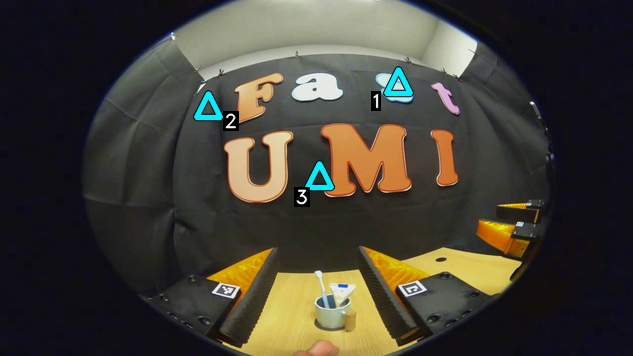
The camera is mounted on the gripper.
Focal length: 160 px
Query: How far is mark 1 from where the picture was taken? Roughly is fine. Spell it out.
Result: twenty-five inches
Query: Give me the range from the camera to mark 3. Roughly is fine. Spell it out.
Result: twenty-four inches
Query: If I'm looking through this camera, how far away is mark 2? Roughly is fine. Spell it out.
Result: twenty-four inches
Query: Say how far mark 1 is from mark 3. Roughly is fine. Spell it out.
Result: thirty-one inches
